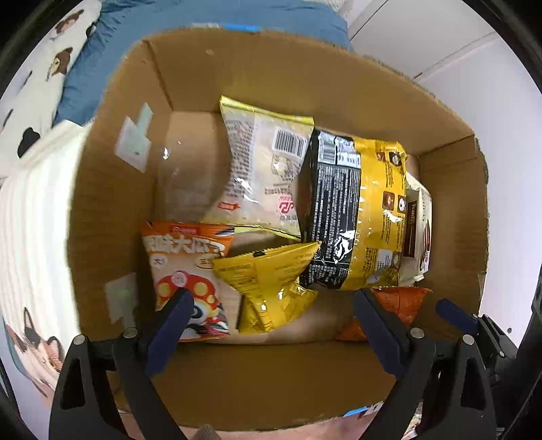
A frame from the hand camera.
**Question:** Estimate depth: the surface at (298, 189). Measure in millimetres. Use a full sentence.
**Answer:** Relative to the camera, the surface at (298, 189) sits at a depth of 176mm.

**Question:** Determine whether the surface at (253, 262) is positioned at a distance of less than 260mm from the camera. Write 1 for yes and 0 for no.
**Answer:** 1

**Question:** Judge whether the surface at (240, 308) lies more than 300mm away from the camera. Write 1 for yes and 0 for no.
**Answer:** 0

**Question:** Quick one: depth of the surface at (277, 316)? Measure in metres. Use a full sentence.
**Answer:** The surface at (277, 316) is at a depth of 0.154m.

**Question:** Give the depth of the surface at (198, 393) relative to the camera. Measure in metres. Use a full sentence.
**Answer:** Looking through the camera, the surface at (198, 393) is about 0.104m away.

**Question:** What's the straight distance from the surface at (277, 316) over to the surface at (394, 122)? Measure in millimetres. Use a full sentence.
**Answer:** A straight line from the surface at (277, 316) to the surface at (394, 122) would be 216mm long.

